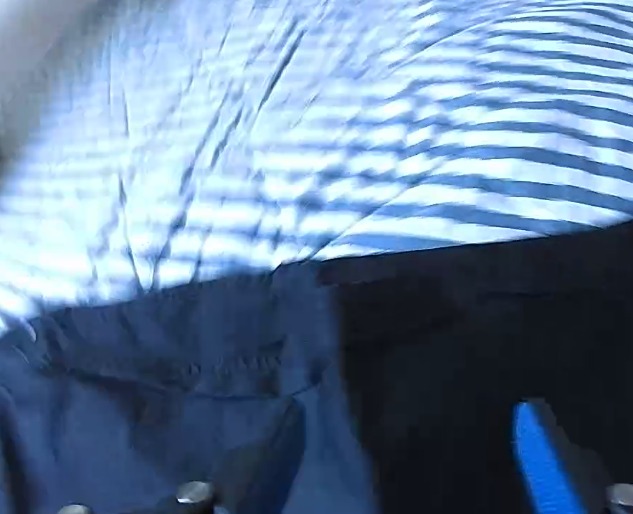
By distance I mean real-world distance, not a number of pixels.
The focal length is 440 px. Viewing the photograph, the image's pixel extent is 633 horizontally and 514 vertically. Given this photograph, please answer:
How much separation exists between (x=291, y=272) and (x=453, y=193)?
94 millimetres

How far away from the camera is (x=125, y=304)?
0.261 meters

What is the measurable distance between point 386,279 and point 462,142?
9.8cm

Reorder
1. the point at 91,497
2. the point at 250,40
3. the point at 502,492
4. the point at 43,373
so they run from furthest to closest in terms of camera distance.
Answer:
the point at 250,40 → the point at 43,373 → the point at 91,497 → the point at 502,492

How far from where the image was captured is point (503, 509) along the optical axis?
0.462ft

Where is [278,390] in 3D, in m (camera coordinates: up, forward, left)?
(-0.060, 0.197, 0.019)

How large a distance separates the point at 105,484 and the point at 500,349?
8.40 inches

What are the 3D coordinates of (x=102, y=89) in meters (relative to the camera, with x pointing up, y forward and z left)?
(0.199, 0.462, 0.264)

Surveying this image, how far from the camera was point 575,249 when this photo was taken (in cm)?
18.1

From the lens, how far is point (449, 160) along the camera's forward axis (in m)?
0.236

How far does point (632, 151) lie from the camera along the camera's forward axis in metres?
0.201

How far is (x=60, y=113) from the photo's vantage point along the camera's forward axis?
483 millimetres

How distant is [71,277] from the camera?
304 mm

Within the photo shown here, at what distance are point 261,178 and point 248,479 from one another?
21.9 centimetres

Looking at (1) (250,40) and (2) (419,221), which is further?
(1) (250,40)

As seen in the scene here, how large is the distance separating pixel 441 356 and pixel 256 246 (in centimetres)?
12.0

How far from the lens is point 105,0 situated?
2.476 ft

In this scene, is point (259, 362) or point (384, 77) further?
point (384, 77)

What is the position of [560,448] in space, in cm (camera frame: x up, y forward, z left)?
(-4.1, 7.8, -5.1)

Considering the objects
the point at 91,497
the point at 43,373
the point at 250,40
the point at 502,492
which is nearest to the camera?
the point at 502,492

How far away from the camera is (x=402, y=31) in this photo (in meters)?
0.321

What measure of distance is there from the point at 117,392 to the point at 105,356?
2.8 centimetres

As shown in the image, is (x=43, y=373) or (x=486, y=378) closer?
(x=486, y=378)
